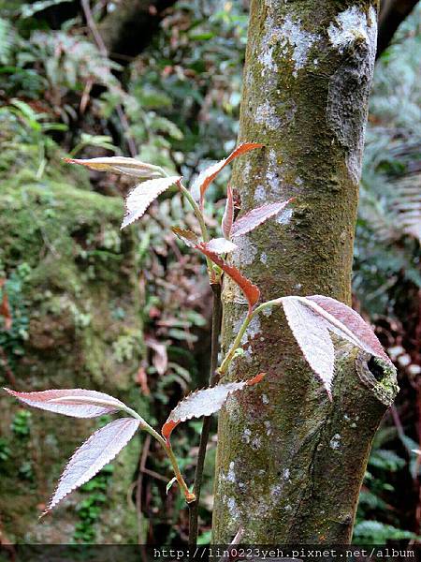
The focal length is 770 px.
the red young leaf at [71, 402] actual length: 7 cm
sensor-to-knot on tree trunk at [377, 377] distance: 45 cm
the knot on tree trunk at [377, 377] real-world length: 3 cm
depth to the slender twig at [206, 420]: 42 cm
